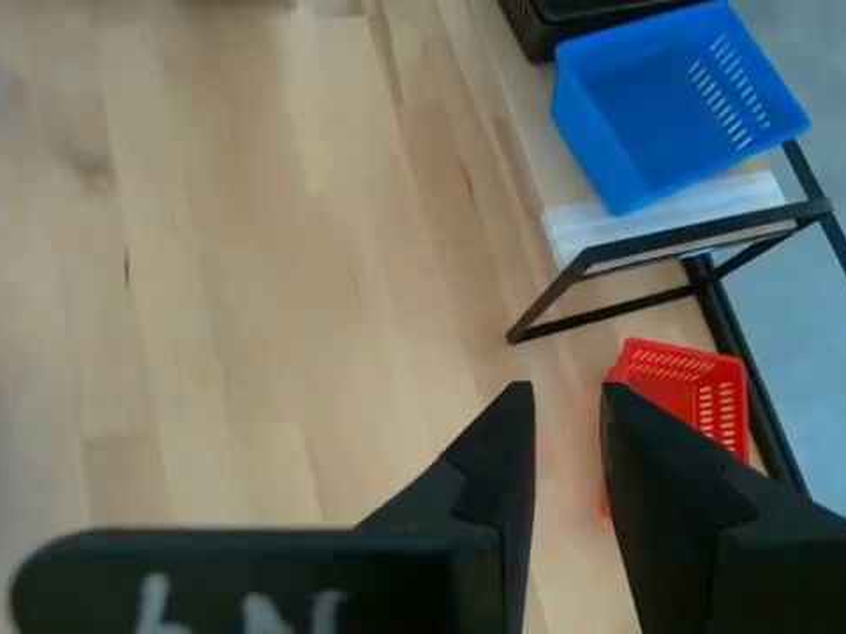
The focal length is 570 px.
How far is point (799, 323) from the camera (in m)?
1.641
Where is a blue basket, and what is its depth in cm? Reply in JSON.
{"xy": [675, 103], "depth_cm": 42.8}
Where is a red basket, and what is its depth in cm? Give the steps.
Location: (688, 379)
Edges: (625, 340), (746, 413)
Size in the image = sqrt((746 - 625)^2 + (413 - 340)^2) = 141 px
Actual size ≈ 12.5 cm
Depth = focal length * actual size / size in the image = 570 * 12.5 / 141 = 50.5 cm
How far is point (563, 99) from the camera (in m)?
0.370
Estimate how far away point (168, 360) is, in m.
0.425
